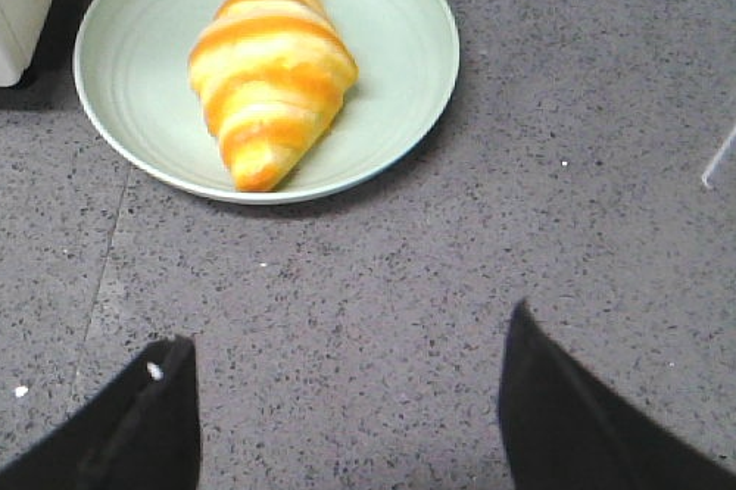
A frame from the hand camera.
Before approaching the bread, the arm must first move 3.2 cm to the left and 0.7 cm up.
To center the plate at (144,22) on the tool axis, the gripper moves 10.8 cm to the left and 1.6 cm up.
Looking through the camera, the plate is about 40.3 cm away.
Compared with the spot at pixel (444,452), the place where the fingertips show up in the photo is higher.
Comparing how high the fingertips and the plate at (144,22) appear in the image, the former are lower.
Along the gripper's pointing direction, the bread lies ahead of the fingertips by 23.7 cm.
